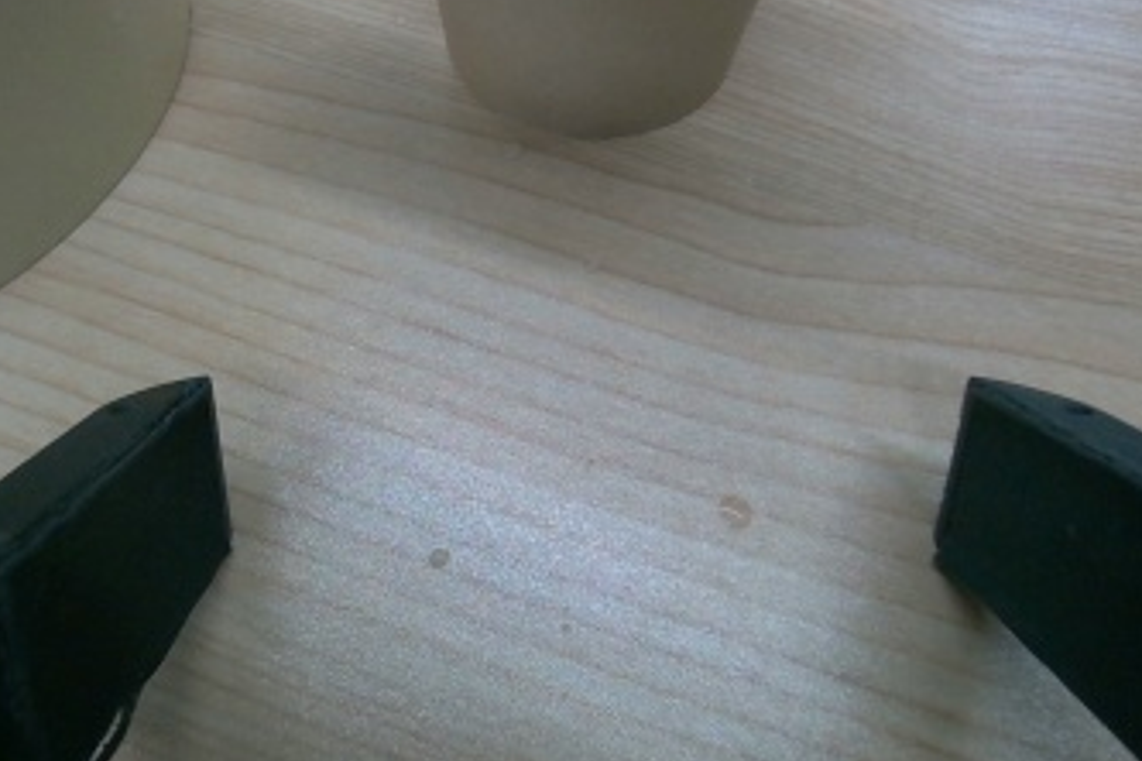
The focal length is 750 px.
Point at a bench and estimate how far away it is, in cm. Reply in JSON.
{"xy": [615, 341], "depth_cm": 10.9}
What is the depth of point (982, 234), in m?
0.118
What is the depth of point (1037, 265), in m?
0.115
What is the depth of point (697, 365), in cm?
10.7
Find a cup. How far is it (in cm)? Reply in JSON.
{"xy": [598, 32], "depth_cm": 10.5}
